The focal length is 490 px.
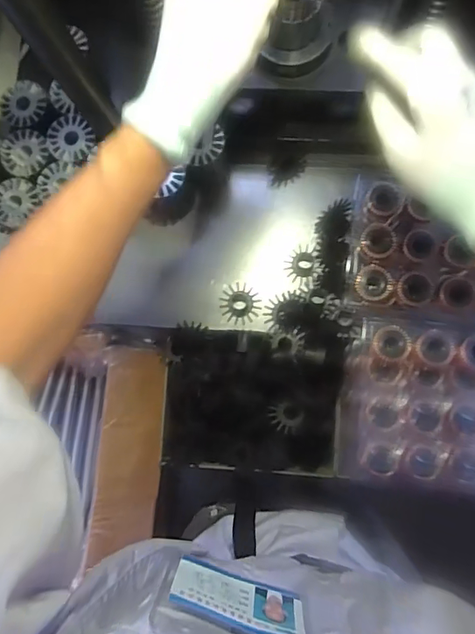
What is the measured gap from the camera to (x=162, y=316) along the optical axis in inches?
22.86

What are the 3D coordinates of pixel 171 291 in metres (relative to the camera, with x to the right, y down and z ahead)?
(-0.080, -0.031, 0.585)

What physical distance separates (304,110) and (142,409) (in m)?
0.41

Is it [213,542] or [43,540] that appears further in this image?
[213,542]

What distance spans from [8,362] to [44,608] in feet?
0.45

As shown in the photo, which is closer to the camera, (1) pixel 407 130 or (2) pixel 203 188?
(1) pixel 407 130

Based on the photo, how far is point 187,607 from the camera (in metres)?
0.30

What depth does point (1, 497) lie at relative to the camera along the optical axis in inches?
10.15

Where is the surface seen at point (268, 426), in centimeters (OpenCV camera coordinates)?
(3.7, 12.6, 57.1)

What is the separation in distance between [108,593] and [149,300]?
0.32m

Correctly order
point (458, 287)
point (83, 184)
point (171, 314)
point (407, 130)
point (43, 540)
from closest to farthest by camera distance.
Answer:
point (43, 540) → point (83, 184) → point (407, 130) → point (458, 287) → point (171, 314)

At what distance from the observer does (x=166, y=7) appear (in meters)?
0.29

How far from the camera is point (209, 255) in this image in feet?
1.93

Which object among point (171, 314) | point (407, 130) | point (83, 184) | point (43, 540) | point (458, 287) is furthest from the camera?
point (171, 314)

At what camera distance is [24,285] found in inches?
11.84

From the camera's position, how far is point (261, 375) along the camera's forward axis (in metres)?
0.55

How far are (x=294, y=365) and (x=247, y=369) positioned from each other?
2.10 inches

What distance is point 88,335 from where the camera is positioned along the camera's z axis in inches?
22.51

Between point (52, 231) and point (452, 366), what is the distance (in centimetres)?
41.9

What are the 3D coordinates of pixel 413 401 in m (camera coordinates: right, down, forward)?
(0.187, 0.090, 0.521)

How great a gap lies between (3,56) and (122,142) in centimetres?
47.1

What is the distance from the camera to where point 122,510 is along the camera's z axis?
1.904 ft

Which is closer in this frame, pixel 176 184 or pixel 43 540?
pixel 43 540
